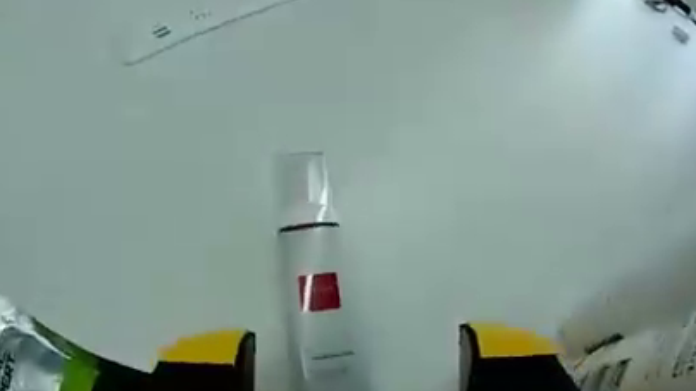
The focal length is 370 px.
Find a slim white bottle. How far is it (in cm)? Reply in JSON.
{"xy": [326, 360], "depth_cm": 11.7}
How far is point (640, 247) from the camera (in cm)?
19.1
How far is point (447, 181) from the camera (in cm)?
20.8
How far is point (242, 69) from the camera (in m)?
0.250
